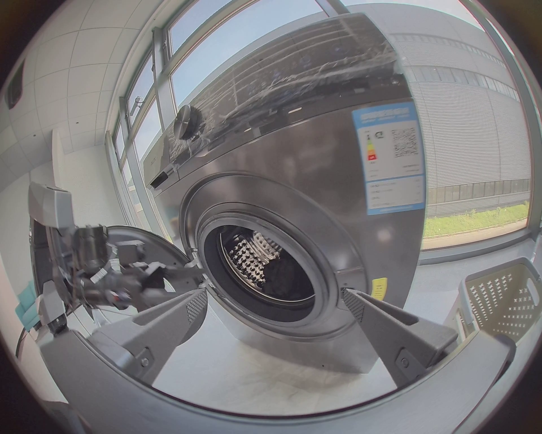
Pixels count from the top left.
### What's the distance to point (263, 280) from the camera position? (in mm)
466 millimeters.

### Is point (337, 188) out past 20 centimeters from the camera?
Nope

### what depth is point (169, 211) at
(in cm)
Looks like 34.5 centimeters.

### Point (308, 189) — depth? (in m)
Looks like 0.165 meters.

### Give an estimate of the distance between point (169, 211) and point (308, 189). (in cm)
Approximately 36.5 centimeters.

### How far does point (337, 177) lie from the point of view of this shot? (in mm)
Looks like 145 millimeters.

